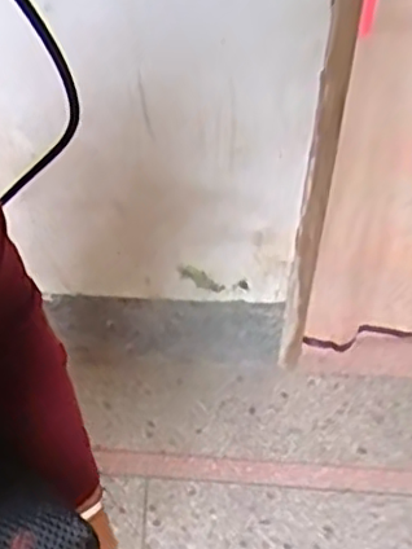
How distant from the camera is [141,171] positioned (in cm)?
161.6

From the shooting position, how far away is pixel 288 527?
4.950ft

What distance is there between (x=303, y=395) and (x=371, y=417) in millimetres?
157

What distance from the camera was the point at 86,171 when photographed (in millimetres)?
1587

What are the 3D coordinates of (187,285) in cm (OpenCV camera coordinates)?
(-4.5, 2.6, 176.3)

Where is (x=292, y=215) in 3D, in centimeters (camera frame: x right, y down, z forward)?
(18.2, -12.6, 169.9)

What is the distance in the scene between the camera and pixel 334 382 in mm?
1895

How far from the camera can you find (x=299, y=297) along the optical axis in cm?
185.4

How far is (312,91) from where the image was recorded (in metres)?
1.541

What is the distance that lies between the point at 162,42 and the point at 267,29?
199mm

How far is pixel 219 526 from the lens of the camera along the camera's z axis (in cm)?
149.0

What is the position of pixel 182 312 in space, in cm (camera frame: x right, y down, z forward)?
(-6.1, 9.4, 187.8)

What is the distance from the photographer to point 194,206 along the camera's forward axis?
1654mm

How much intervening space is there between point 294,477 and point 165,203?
65.1 centimetres

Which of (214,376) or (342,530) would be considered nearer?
(342,530)

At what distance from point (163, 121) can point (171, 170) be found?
0.352 ft

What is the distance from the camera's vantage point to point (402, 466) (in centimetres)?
168.9

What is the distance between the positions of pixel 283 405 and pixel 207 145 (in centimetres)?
62.4

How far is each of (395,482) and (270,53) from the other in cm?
91.7
